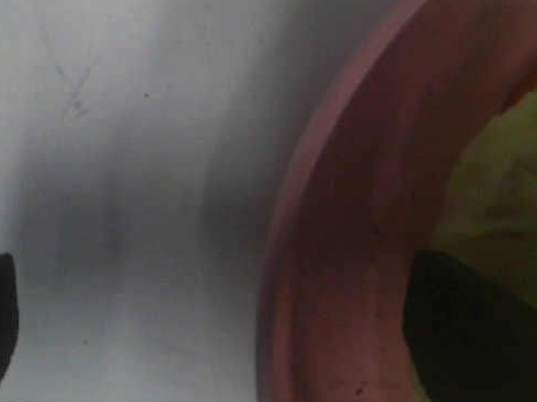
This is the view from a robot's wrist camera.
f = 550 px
Question: Up or down relative to the camera picture to get the arm pointing at the sandwich near column 509, row 183?
Answer: Up.

Question: Identify whether the pink plate near column 343, row 237 is left or right of the gripper in the image.
Answer: Right, judging by the image.

Question: Is the sandwich near column 509, row 183 leftwards compared to the claw?
Answer: nope

